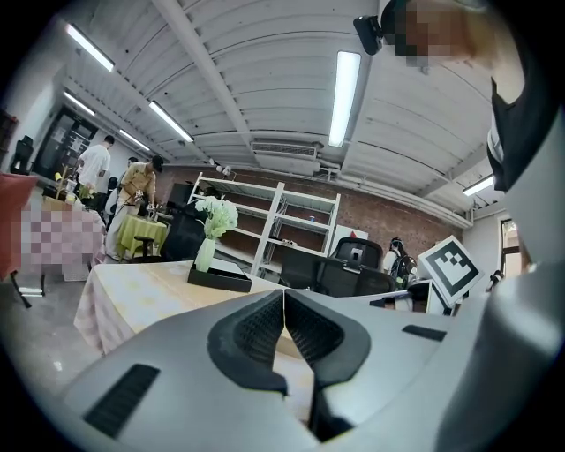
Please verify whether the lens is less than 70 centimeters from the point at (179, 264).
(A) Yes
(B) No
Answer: (A)
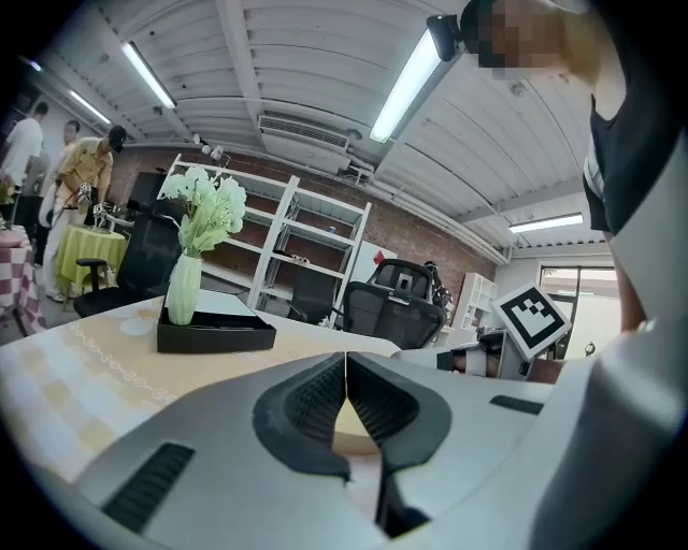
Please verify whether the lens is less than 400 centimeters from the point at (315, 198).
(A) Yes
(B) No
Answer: (A)
